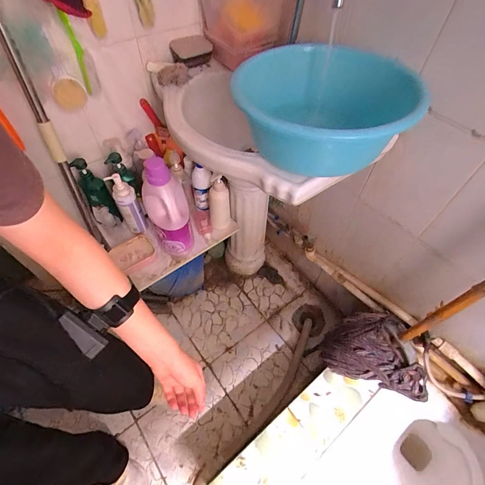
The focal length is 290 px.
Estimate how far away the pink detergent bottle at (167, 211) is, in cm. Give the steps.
Edges: (150, 156), (182, 253)
True size ≈ 28.9 cm
Apparent size = √((182 − 150)² + (253 − 156)²) = 102 px
Distance = focal length × true size ÷ apparent size = 290 × 28.9 ÷ 102 = 82.2 cm
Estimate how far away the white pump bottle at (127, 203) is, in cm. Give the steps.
Edges: (113, 173), (142, 233)
True size ≈ 20.2 cm
Apparent size = √((142 − 113)² + (233 − 173)²) = 67 px
Distance = focal length × true size ÷ apparent size = 290 × 20.2 ÷ 67 = 87.4 cm
